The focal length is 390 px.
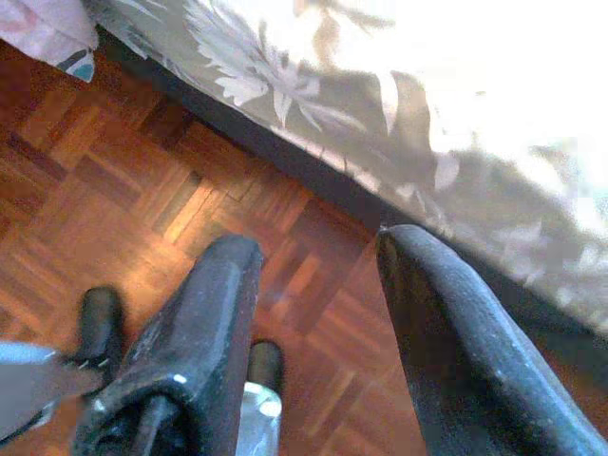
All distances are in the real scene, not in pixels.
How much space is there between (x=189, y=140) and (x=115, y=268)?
0.263m

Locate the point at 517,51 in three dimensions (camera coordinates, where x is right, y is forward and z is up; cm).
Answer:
(14.2, 24.2, 11.2)

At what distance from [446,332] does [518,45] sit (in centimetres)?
25.2

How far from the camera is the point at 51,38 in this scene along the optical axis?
1.228 feet

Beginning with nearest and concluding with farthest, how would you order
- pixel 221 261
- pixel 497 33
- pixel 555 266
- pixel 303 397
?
pixel 221 261
pixel 497 33
pixel 555 266
pixel 303 397

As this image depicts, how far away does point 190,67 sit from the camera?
0.414 metres

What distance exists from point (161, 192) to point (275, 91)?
39.3 cm

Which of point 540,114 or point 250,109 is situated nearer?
point 540,114

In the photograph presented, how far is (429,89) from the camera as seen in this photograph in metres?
0.259

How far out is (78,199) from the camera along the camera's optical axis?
674mm

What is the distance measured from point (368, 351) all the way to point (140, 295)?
1.365ft

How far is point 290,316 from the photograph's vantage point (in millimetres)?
670

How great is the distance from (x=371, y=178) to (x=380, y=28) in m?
0.169

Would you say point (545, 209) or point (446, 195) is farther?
point (446, 195)

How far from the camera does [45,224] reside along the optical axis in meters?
0.672

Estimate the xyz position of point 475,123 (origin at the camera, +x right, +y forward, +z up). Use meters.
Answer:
(0.121, 0.257, 0.070)

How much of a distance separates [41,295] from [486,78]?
0.749 m

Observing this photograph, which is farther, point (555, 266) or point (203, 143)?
point (203, 143)

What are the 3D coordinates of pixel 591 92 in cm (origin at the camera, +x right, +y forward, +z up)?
(18.7, 23.8, 8.4)

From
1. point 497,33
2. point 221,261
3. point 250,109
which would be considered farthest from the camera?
point 250,109

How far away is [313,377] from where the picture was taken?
2.194 feet

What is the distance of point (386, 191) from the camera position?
0.403 meters

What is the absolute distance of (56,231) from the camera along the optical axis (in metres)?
0.672
